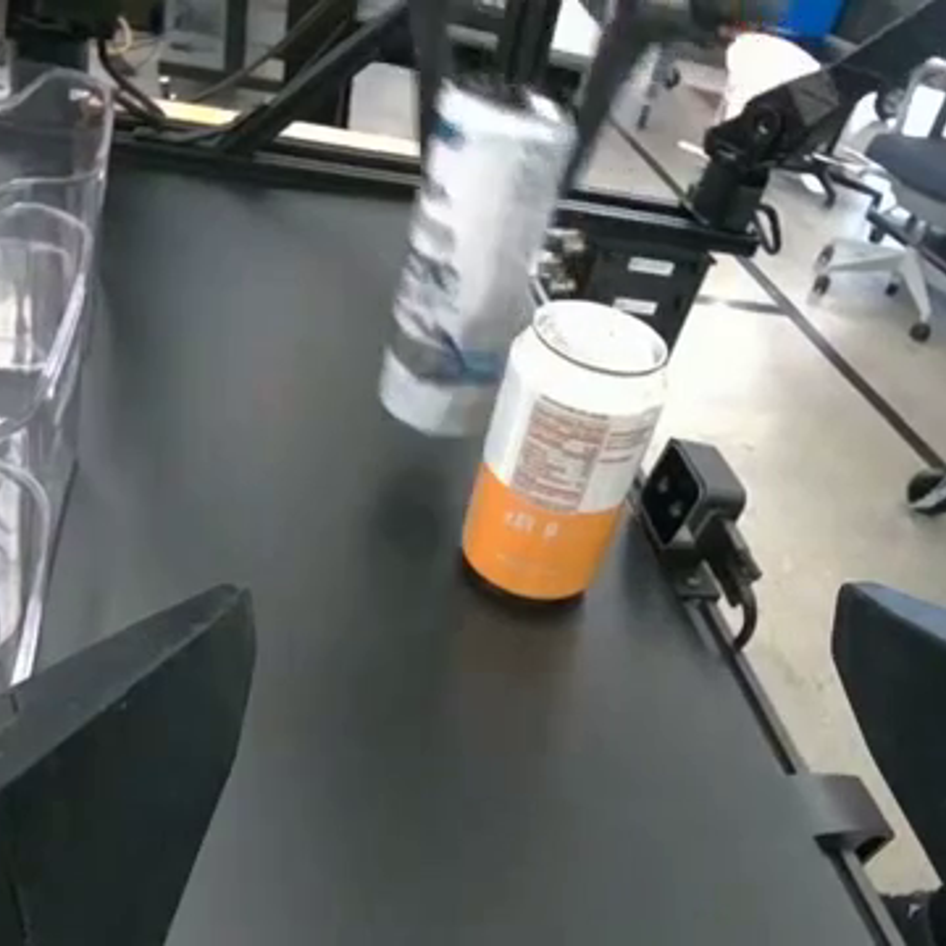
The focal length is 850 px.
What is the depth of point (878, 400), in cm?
266.6
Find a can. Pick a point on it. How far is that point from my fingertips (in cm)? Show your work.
Where the fingertips would meet: pixel (548, 629), depth ~ 11.0 cm
Can: pixel (582, 395), depth ~ 31.8 cm
Forward = object depth - fingertip depth = 31.8 - 11.0 = 20.8 cm
Right of the fingertips ~ 3.2 cm
Down from the fingertips ~ -5.1 cm
Total distance = sqrt(forward**2 + right**2 + down**2) = sqrt(20.8**2 + 3.2**2 + (-5.1)**2) = 21.7 cm
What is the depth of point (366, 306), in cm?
56.7
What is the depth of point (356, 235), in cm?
65.0
